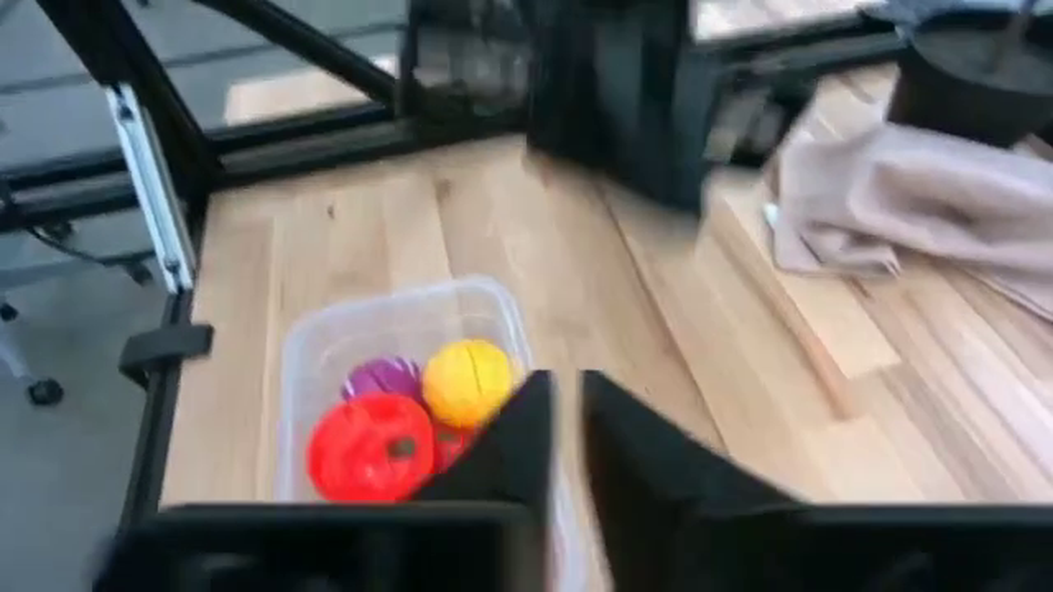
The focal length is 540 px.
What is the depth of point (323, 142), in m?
0.502
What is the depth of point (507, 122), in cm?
50.4
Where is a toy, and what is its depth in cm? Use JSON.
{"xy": [371, 446], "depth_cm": 23.7}
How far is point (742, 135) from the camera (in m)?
0.257
